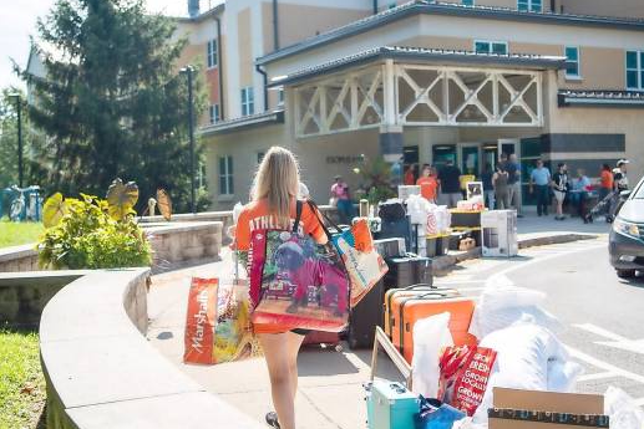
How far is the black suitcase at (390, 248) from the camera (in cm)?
816.4
